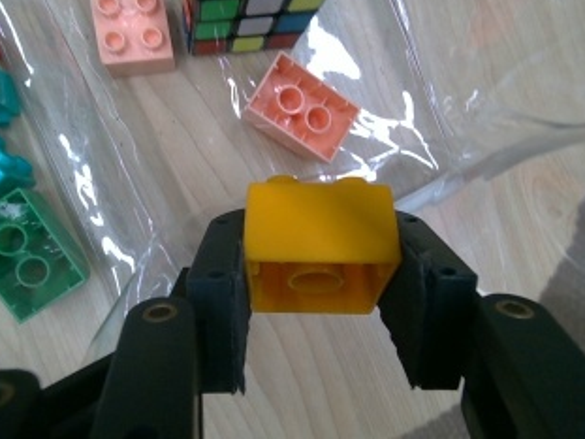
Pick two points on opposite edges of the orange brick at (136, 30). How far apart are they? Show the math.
Actual size ≈ 3.2 cm
Endpoints: (96, 37), (168, 26)
Apparent size = √((168 − 96)² + (37 − 26)²) = 73 px
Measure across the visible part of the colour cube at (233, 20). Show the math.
Actual size ≈ 5.5 cm
Endpoints: (185, 20), (309, 20)
Apparent size = 309 − 185 = 124 px
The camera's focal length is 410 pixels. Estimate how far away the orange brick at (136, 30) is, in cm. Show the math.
Depth = focal length × actual size ÷ apparent size = 410 × 3.2 ÷ 73 = 18.0 cm
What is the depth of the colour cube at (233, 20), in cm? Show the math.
Depth = focal length × actual size ÷ apparent size = 410 × 5.5 ÷ 124 = 18.2 cm
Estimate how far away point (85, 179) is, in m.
0.196
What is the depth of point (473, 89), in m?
0.234
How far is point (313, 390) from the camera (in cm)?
21.6
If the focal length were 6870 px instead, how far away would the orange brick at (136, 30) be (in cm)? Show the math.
Depth = focal length × actual size ÷ apparent size = 6870 × 3.2 ÷ 73 = 301.2 cm
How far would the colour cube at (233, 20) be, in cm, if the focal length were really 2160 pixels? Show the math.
Depth = focal length × actual size ÷ apparent size = 2160 × 5.5 ÷ 124 = 95.8 cm
